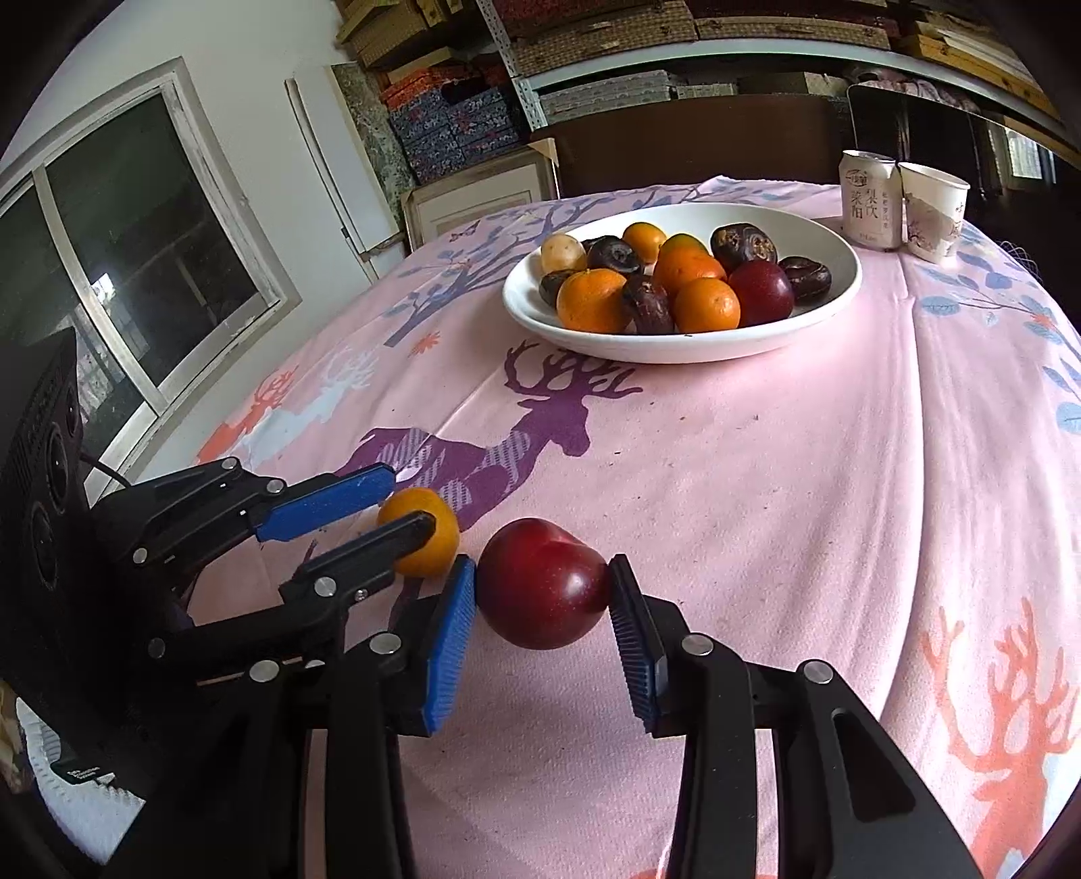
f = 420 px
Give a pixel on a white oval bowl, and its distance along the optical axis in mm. (675, 349), 182 millimetres
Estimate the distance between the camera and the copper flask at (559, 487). Not visible
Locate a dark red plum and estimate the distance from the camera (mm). (540, 582), 107 millimetres
